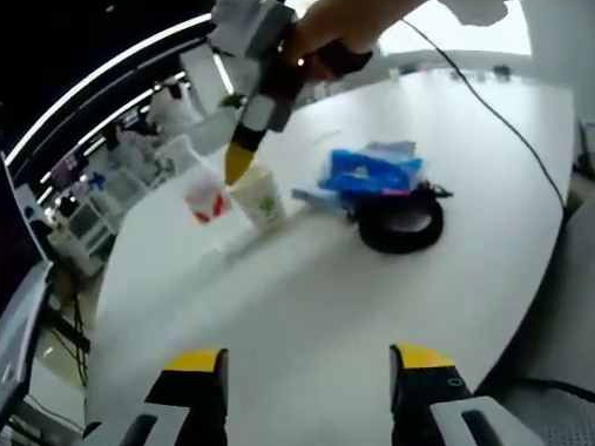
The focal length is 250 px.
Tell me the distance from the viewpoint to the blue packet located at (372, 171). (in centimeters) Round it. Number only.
32
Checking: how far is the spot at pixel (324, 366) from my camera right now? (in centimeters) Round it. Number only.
18
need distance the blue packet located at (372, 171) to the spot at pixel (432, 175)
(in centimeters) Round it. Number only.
11
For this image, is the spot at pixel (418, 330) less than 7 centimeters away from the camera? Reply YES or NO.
NO
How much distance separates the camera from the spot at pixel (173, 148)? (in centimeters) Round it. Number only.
27
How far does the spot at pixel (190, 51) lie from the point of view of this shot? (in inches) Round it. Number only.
168
